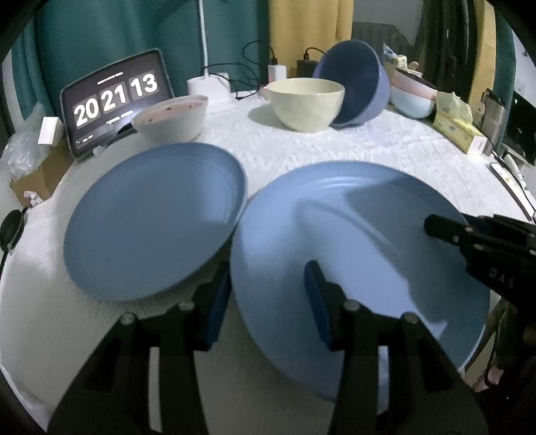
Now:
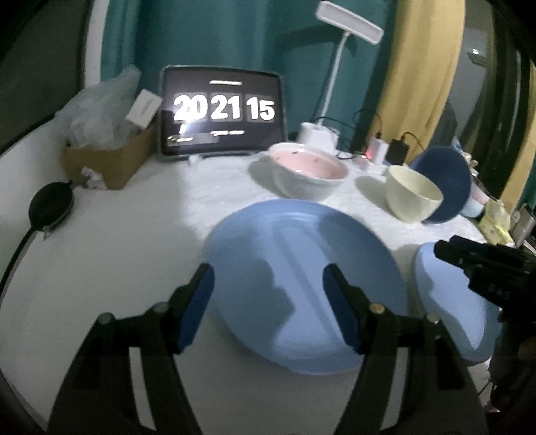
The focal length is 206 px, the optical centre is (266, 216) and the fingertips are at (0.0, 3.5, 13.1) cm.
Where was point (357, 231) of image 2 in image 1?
[209, 154]
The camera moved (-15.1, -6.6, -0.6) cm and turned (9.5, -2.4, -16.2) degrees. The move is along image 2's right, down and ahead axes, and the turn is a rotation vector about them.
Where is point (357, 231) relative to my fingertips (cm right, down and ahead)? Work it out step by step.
In image 1: (209, 154)
Lens distortion: too large to triangulate
Estimated depth: about 23.1 cm
Right of the camera: about 11.0 cm
Down from the camera: about 1.8 cm
Offset = (right, down, depth) - fingertips = (11.0, 1.8, 23.1) - (0.0, 3.5, 13.1) = (11.0, -1.7, 10.0) cm
Between the fingers? no
